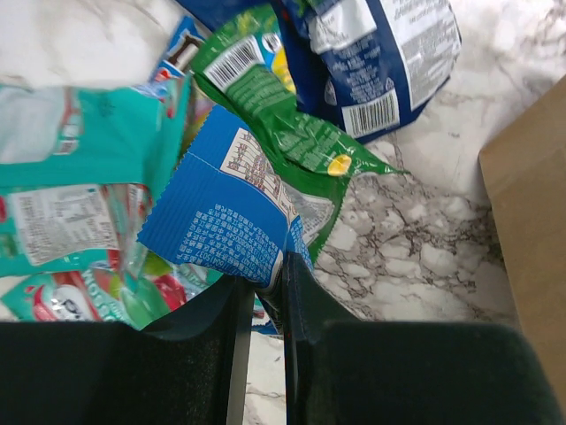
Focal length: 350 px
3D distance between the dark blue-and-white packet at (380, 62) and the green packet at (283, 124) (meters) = 0.085
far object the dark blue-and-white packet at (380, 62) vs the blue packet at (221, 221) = dark blue-and-white packet
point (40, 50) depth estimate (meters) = 0.240
